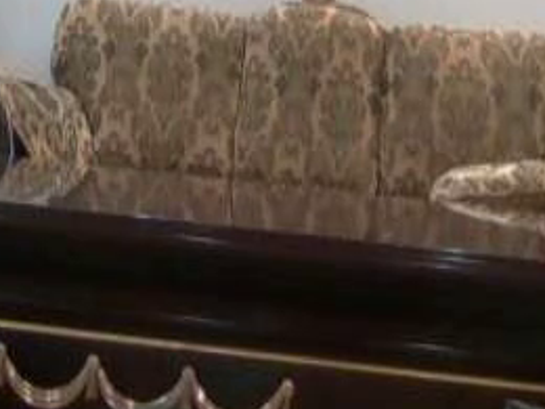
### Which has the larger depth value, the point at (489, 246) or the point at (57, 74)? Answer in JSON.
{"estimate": "point at (57, 74)"}

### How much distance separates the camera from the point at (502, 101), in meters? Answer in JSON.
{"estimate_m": 2.49}

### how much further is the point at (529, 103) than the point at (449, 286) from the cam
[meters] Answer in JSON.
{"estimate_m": 1.74}

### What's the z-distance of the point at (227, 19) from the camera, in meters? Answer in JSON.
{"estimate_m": 2.71}

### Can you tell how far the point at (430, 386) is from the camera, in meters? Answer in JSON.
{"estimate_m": 0.77}

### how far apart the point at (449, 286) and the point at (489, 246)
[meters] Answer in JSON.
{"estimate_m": 0.10}

